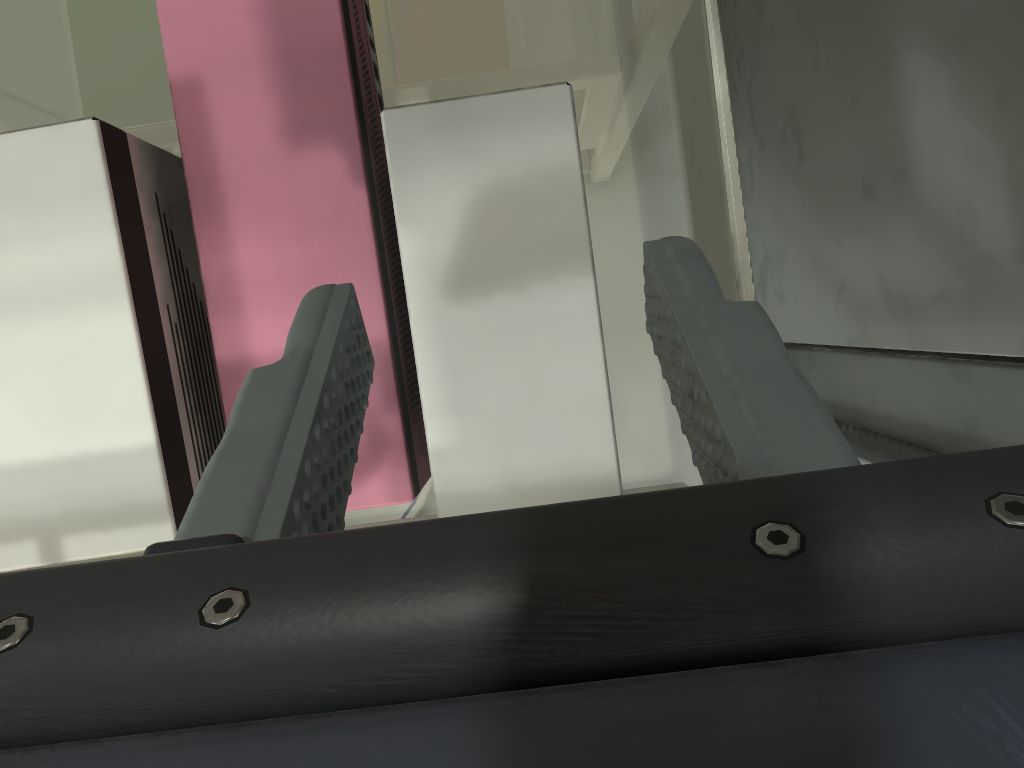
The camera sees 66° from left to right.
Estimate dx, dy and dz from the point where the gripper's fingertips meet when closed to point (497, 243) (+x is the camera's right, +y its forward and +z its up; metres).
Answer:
(-0.002, 0.023, 0.016)

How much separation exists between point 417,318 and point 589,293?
0.041m

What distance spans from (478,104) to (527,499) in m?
0.093

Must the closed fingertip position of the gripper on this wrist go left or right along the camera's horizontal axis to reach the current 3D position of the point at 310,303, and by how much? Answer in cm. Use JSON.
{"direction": "left", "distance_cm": 3.7}

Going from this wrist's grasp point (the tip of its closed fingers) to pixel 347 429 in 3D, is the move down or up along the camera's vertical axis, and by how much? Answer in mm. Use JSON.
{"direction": "down", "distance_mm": 24}

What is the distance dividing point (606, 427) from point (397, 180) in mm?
76

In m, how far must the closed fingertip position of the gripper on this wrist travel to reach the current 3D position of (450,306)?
0.027

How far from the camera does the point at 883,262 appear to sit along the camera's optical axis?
315 millimetres

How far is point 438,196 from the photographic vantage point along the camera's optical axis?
185mm

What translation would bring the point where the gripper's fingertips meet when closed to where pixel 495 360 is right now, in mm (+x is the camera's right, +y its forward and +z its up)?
(-2, 25, -11)

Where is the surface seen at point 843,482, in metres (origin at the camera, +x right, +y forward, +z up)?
(0.031, 0.075, -0.009)

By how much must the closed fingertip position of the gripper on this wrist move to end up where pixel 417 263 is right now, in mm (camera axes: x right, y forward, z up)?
(-20, 24, 12)

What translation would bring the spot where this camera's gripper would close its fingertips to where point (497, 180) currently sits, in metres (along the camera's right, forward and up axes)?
(-0.002, 0.022, 0.031)

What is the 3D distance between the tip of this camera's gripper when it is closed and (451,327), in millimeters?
28

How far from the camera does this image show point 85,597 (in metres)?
0.076

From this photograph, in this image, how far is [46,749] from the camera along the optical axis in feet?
0.209

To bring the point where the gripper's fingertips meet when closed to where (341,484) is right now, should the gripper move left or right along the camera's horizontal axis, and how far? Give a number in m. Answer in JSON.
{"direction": "left", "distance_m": 0.026}

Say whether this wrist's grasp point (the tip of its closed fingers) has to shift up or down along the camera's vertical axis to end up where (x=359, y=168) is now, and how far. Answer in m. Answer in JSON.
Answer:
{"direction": "up", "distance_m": 0.042}

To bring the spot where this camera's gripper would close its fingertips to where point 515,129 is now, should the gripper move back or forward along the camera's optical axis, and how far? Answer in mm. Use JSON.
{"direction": "forward", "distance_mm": 21}

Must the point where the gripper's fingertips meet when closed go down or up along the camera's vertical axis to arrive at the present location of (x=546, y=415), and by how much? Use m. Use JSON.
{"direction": "down", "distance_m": 0.024}
